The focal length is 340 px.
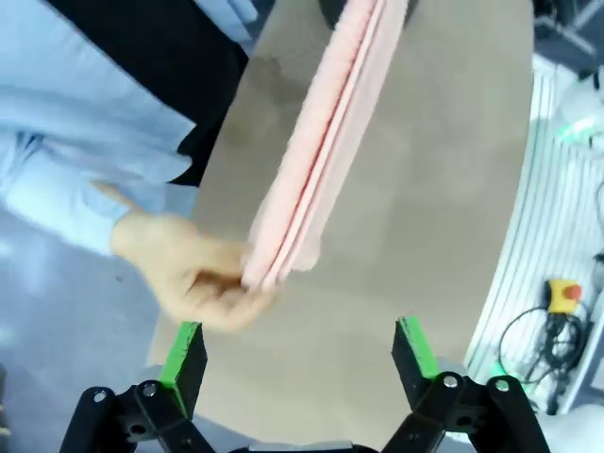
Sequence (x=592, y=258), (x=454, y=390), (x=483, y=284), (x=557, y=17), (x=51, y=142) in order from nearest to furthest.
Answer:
(x=454, y=390)
(x=51, y=142)
(x=483, y=284)
(x=592, y=258)
(x=557, y=17)

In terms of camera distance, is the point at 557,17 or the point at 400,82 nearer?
the point at 400,82

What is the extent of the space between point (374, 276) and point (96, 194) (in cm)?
46.8

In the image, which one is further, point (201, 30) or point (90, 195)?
point (201, 30)

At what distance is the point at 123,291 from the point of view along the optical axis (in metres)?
1.588

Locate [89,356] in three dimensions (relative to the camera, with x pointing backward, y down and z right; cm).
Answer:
(-159.1, 70.4, -120.0)

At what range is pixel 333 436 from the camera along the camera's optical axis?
593mm

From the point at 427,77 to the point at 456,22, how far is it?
7.18 inches

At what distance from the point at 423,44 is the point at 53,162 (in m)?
0.692

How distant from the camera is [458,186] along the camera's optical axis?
0.596m

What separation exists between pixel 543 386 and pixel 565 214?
1.458ft

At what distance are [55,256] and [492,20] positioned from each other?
2.254 m

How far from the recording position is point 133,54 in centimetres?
37.9

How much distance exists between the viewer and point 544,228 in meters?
0.711

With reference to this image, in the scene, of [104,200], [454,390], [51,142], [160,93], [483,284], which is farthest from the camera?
[483,284]

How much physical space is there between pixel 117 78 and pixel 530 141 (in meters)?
0.903

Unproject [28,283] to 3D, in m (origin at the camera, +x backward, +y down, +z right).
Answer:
(-1.663, 0.327, -1.725)

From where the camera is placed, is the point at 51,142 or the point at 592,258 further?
the point at 592,258

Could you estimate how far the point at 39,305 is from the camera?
164.6cm

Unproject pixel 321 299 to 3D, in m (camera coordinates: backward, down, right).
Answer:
(-0.612, 0.122, 0.037)

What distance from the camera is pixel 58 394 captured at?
1601mm

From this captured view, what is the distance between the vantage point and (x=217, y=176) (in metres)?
0.642

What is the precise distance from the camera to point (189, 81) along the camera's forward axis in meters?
0.509
